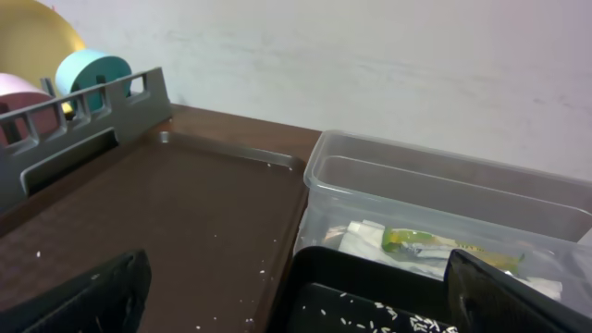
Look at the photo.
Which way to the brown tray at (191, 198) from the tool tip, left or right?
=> left
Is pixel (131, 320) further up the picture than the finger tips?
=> no
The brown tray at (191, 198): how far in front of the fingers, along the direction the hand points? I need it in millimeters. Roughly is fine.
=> roughly 262 mm
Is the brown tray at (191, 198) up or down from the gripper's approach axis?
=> down
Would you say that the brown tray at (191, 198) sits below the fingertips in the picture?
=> no
